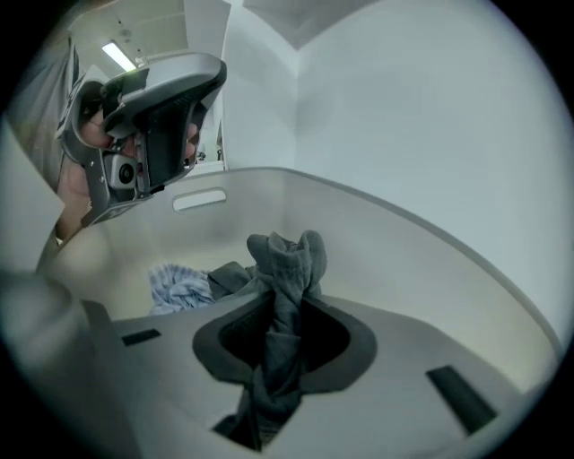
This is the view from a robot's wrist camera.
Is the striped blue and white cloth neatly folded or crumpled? The striped cloth is crumpled.
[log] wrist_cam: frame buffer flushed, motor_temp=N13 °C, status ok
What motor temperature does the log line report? N13 °C
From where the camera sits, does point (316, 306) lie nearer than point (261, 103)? Yep.
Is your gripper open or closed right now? Closed, on dark fabric
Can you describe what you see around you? You are looking into a pale container with a cut-out handle, with some cloth in it, including a striped blue and white piece. Dark grey fabric is bunched up at the grey gripper in front of you. At the upper left, a hand is holding another grey and black device with a camera on it, and white walls rise behind.
